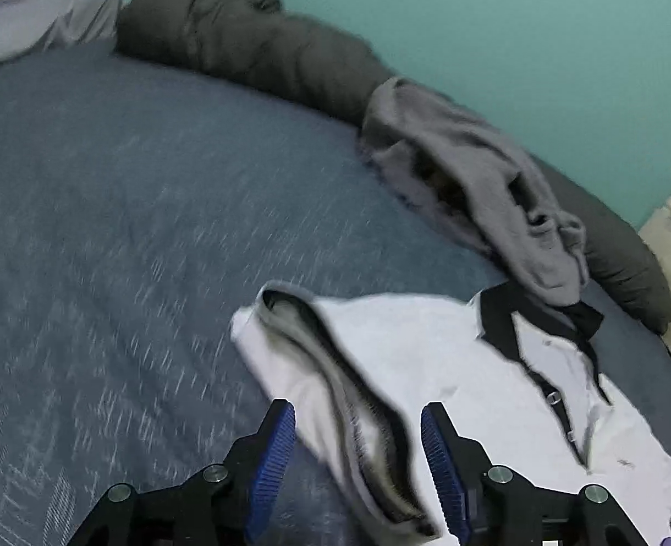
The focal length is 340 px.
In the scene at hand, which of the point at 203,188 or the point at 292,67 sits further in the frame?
the point at 292,67

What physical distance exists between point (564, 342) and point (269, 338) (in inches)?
15.08

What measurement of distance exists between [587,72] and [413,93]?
72.4 centimetres

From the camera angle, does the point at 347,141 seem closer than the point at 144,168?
No

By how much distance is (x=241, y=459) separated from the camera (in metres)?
0.078

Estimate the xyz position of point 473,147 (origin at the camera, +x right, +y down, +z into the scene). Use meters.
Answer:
(0.231, -0.222, 0.520)

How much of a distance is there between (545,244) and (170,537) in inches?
25.30

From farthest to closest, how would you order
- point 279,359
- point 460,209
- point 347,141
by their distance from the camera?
point 347,141 > point 460,209 > point 279,359

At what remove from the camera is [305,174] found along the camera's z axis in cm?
37.6

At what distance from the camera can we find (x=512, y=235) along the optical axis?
463mm

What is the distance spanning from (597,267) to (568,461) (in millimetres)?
730

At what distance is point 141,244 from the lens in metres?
0.200

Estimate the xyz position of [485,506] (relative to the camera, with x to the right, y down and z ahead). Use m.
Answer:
(0.035, 0.054, 0.060)

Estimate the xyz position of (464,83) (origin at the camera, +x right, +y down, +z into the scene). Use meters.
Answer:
(0.361, -0.568, 0.832)

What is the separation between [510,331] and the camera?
0.978 feet

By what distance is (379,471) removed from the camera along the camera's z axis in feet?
0.430

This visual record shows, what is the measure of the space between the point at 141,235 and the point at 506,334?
32.3cm

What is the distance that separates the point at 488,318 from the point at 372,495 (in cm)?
23.0

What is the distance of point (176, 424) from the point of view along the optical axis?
0.129 m

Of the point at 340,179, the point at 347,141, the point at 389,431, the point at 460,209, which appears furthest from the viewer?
the point at 347,141

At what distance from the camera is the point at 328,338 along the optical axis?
0.567 ft

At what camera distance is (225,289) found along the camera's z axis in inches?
8.04

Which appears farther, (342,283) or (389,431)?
(342,283)
